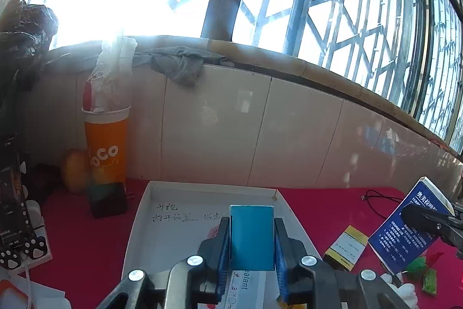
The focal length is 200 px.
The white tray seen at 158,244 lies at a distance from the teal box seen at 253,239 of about 0.218 meters.
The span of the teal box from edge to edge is 0.024 meters.
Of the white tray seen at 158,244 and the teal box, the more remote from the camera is the white tray.
